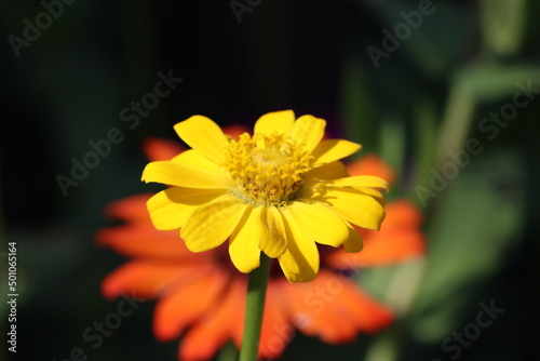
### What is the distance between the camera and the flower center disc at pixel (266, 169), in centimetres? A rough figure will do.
Around 28 centimetres.

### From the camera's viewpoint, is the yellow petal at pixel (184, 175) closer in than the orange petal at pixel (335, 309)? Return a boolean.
True

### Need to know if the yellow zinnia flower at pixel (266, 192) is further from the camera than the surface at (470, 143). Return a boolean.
False

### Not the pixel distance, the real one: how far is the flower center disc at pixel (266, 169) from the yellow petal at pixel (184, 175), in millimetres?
Estimated: 21 millimetres.

